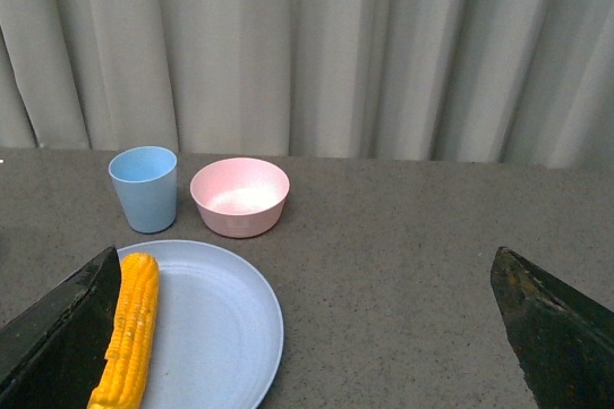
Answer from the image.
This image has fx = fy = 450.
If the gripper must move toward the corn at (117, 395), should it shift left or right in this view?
Left.
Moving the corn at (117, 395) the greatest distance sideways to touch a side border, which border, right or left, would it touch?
Right.
